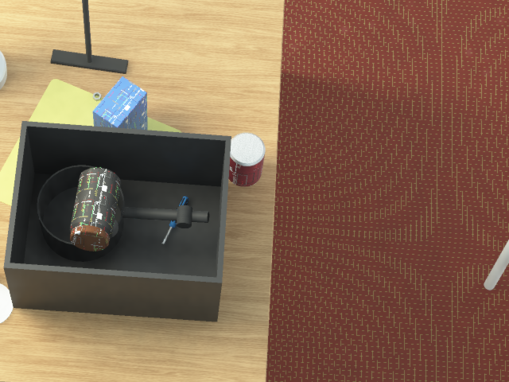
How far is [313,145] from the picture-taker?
4102 mm

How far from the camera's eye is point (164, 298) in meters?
2.918

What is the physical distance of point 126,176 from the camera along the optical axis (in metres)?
3.117

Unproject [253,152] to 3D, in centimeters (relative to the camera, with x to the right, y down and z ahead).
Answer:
(-0.2, -7.7, 305.8)

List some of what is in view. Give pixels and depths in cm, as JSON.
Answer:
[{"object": "cylinder", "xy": [184, 216], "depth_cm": 296.7}, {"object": "jar", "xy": [95, 209], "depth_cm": 287.1}]

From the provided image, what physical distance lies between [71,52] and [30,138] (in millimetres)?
323

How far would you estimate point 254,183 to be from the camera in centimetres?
314.2

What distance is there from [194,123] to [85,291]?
1.582 ft

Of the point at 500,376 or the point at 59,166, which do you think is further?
the point at 500,376

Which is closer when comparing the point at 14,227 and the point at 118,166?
the point at 14,227

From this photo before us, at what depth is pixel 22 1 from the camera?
329.0 cm

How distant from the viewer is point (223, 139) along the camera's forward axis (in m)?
2.942

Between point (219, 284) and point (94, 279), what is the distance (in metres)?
0.231

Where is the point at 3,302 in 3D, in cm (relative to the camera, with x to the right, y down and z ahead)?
(-49.1, 21.7, 301.1)

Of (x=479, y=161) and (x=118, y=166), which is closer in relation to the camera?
(x=118, y=166)

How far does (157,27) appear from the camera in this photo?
10.778 feet

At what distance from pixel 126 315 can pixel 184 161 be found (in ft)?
1.058

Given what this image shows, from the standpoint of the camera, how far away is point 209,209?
3.118m
